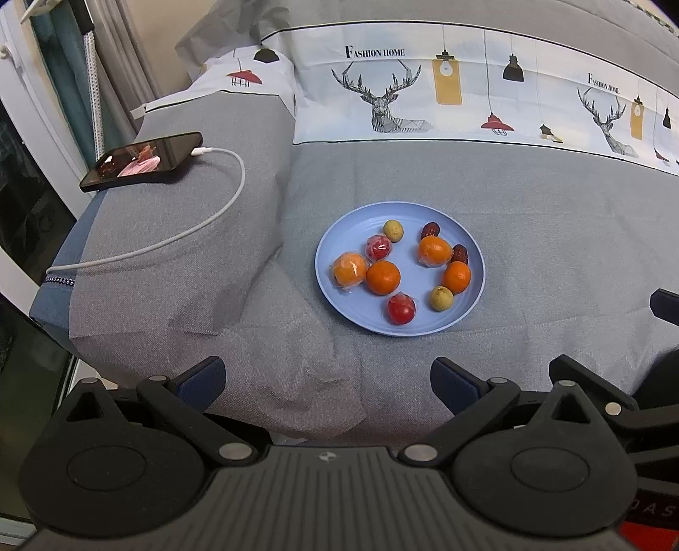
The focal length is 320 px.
Operator: To set a cup down as far from the black phone as possible, which side of the image should it go on, left or right?
1) left 2) right
Robot: 2) right
Operator: Which way should the gripper drift, right or left, to bump into the black phone?
1) left 2) right
Robot: 1) left
